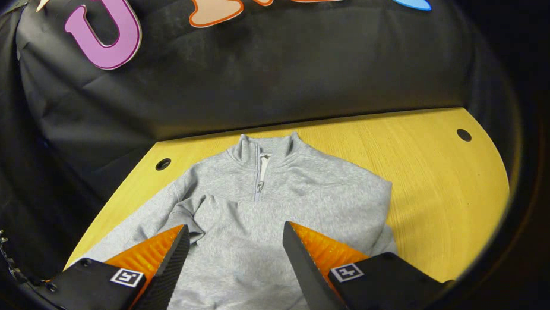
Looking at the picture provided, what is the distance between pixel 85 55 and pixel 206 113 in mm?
463

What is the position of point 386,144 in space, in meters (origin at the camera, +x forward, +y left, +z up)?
(0.384, -0.258, 0.022)

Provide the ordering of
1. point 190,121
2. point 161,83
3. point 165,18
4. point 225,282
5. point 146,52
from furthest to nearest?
point 190,121, point 161,83, point 146,52, point 165,18, point 225,282

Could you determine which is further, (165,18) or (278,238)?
(165,18)

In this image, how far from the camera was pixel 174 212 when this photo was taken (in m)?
0.283

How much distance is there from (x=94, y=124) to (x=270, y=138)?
2.039 feet

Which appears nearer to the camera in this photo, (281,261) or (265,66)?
(281,261)

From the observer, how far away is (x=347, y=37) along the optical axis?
33.9 centimetres

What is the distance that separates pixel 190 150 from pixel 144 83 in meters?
0.268

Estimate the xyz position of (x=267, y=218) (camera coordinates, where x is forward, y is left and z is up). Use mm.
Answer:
(289, 8, -113)

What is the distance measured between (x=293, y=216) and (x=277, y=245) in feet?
0.198

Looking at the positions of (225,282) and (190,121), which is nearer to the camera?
(225,282)

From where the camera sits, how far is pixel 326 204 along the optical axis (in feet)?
0.895

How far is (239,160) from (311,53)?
330 mm

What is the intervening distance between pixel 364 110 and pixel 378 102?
4.8 cm

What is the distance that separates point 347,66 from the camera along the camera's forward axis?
390mm

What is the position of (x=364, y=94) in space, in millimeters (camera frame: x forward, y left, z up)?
(435, -241, 169)

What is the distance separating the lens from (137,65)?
1.176ft

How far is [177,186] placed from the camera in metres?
0.373

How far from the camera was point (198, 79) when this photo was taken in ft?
1.393

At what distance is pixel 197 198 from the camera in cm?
33.9

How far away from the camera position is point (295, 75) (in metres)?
0.423

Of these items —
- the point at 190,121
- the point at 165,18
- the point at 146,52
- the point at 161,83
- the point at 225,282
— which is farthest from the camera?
the point at 190,121
